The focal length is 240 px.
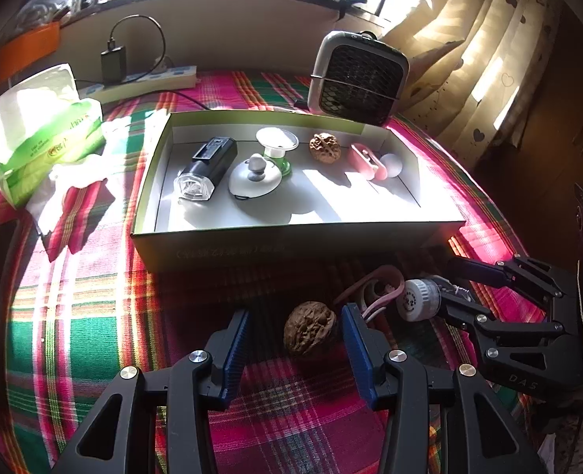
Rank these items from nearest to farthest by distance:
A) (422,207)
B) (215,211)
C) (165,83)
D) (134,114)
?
(215,211) → (422,207) → (134,114) → (165,83)

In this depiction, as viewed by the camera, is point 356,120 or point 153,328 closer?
point 153,328

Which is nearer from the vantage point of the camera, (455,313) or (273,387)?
(273,387)

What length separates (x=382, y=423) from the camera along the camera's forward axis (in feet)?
0.316

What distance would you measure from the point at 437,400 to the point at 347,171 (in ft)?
0.687

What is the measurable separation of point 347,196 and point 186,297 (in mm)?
149

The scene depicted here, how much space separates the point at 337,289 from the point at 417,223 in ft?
0.230

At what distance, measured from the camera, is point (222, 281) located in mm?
134

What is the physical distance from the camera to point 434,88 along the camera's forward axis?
0.472m

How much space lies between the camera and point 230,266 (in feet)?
0.447

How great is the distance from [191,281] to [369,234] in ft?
0.357

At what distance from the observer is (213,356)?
7.6cm

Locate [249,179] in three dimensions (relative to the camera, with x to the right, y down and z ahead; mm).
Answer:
(-29, -40, 163)

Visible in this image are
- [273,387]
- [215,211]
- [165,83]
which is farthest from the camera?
[165,83]

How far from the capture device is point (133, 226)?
10.0 centimetres

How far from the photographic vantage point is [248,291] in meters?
0.134

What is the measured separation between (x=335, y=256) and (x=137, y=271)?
127 mm

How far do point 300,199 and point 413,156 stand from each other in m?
0.136

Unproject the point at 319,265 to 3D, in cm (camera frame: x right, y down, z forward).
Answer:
(1.8, 1.8, 15.4)

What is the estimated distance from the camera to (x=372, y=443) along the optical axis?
0.088m

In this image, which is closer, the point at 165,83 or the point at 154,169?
the point at 154,169

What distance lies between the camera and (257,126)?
21.6 centimetres

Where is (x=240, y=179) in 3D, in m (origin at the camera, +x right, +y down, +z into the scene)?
(-0.036, -0.041, 0.166)
